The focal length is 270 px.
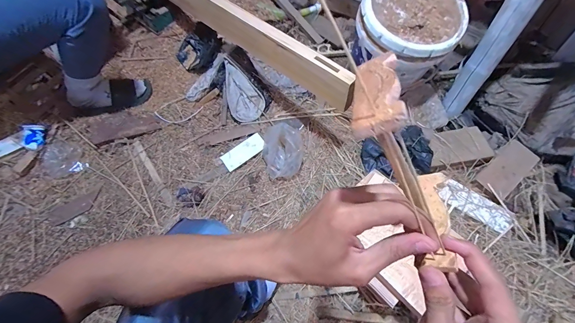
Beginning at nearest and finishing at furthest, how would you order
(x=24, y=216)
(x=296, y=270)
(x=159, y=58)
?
(x=296, y=270)
(x=24, y=216)
(x=159, y=58)

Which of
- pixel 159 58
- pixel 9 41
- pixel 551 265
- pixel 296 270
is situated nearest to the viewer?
pixel 296 270

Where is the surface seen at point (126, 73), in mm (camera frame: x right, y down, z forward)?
(-626, -343, 1053)

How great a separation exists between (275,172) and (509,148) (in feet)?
2.533

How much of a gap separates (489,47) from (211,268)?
93.1 centimetres

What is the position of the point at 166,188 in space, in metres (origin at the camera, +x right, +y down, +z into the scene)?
(-0.391, 0.088, 0.881)

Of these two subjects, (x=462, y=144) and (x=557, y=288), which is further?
(x=462, y=144)

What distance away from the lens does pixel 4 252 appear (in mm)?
759

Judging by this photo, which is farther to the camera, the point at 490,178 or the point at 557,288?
the point at 490,178

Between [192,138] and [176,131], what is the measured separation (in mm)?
66

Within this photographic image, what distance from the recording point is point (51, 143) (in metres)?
0.916

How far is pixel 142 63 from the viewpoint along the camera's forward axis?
1.073 m

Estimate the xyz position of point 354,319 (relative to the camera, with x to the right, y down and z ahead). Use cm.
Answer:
(17.3, 40.8, 70.3)

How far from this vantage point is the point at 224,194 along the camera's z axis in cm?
87.8

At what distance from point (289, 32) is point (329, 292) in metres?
0.961

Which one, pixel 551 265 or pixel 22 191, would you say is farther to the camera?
pixel 22 191

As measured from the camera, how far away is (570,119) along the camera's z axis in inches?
32.92

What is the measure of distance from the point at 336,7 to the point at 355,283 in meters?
1.192

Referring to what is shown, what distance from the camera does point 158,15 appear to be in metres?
1.047

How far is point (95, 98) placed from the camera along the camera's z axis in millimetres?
937

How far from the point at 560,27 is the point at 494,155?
2.018ft

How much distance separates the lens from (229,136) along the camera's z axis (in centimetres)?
95.5

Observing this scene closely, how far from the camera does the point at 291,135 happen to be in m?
0.836
